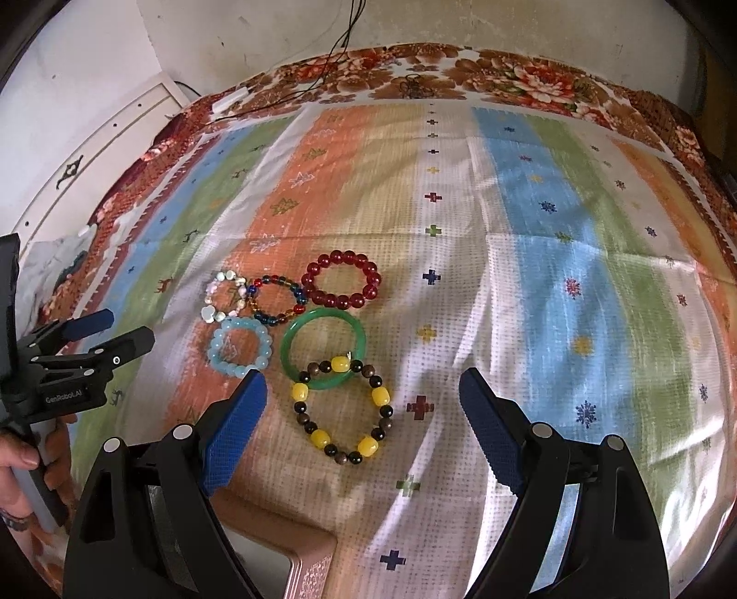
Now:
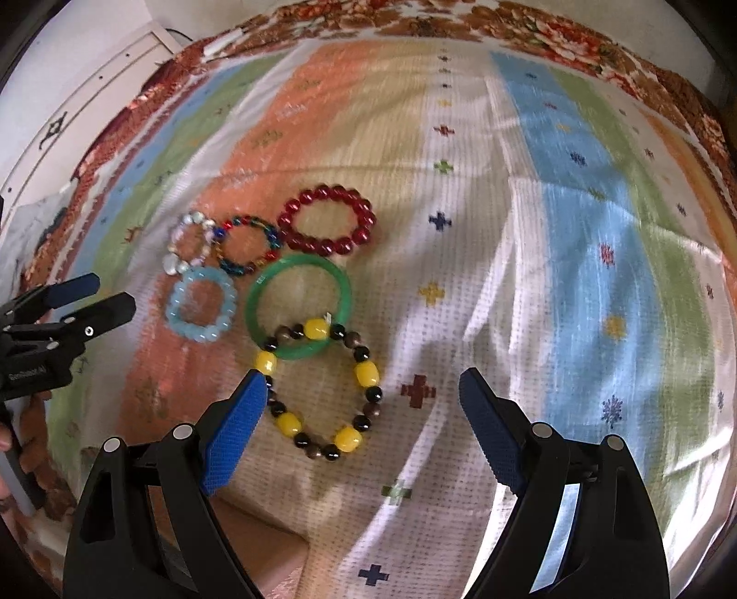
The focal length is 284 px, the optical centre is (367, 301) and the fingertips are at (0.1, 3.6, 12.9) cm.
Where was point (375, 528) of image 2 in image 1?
[392, 517]
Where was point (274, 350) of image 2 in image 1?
[307, 382]
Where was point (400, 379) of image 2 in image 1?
[406, 399]
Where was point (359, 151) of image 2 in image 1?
[364, 220]
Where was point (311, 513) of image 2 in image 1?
[339, 509]
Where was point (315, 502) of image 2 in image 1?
[342, 499]
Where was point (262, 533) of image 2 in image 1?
[297, 529]
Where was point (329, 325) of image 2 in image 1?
[349, 361]
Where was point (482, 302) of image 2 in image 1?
[466, 337]
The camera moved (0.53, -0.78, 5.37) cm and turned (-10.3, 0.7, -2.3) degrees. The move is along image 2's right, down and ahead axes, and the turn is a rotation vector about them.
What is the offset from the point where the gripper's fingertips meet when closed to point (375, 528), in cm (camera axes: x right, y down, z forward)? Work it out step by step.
Match in image 1: (392, 517)
Lens distortion: large, but it has little effect on this depth
Without the rotation = (392, 517) rotated by (10.3, -0.7, 2.3) degrees = (379, 446)
Parallax in y = 446 - 528 = -82 px
Pixels from centre = 446 - 301 = 145 px
Depth = (focal length * move down - pixels from centre * move ahead) / parallax = (284 * (-0.78) - 145 * 5.37) / (-82) = (-221.52 - 778.65) / (-82) = -1000.17 / (-82) = 12.2 cm
Right of the camera: about 0.4 cm
Down from the camera: about 12.7 cm
Offset = (right, down, depth) - fingertips = (0.4, 12.7, 12.2) - (0.1, 3.6, 12.9) = (0.3, 9.1, -0.7) cm
Between the fingers? no
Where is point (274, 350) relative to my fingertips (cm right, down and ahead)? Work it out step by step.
Match in image 1: (307, 382)
Lens distortion: small
Without the rotation = (307, 382) rotated by (10.3, -0.7, 2.3) degrees = (303, 327)
Parallax in x = 303 - 274 = 29 px
Pixels from centre = 303 - 367 = -64 px
Depth = (focal length * move right - pixels from centre * move ahead) / parallax = (284 * 0.53 - (-64) * 5.37) / 29 = (150.52 - (-343.68)) / 29 = 494.2 / 29 = 17.0 cm
Right of the camera: about -5.9 cm
Down from the camera: about 3.1 cm
Offset = (right, down, depth) - fingertips = (-5.9, 3.1, 17.0) - (0.1, 3.6, 12.9) = (-6.0, -0.5, 4.1) cm
Between the fingers? no
